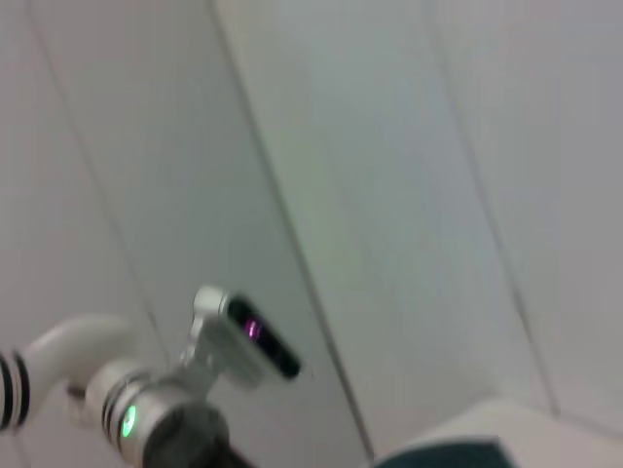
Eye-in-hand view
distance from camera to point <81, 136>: 121.3 centimeters.
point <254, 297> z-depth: 126.9 centimeters.
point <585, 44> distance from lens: 41.5 centimeters.
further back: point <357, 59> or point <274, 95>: Point <274, 95>.
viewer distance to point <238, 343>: 39.5 centimeters.
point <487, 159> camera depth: 55.9 centimeters.
